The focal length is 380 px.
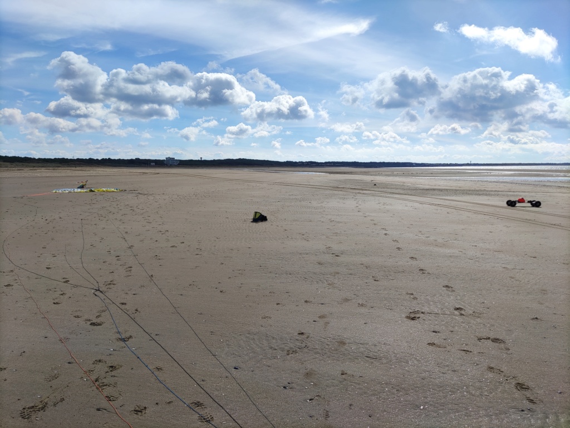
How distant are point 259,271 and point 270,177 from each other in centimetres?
3282

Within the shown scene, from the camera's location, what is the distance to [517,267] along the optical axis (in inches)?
259

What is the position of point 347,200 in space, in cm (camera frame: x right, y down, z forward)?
(283, -62, 1692)

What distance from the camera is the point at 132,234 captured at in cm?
920

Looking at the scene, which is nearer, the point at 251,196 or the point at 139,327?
the point at 139,327

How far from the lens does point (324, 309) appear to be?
495 centimetres

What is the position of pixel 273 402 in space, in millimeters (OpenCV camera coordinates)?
(-95, 1577, 3139)

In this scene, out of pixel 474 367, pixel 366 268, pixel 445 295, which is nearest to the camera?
pixel 474 367

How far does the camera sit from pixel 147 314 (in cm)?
480

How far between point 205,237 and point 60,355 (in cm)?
518

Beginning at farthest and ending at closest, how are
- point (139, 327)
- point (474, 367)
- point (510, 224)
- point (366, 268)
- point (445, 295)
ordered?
point (510, 224) > point (366, 268) > point (445, 295) > point (139, 327) > point (474, 367)

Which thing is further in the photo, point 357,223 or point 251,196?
point 251,196

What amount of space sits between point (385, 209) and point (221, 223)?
6.24 m

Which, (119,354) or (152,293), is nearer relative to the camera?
(119,354)

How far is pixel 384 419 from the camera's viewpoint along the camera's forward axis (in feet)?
9.70

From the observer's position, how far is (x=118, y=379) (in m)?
3.44

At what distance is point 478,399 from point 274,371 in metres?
1.78

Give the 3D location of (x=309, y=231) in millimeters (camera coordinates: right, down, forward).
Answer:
(627, 454, 9719)

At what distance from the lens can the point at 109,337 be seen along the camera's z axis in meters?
4.21

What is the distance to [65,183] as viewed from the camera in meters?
25.8

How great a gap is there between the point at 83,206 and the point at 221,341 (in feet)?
40.2

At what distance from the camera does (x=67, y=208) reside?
13570mm

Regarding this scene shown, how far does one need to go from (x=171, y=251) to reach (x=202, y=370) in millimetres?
4473
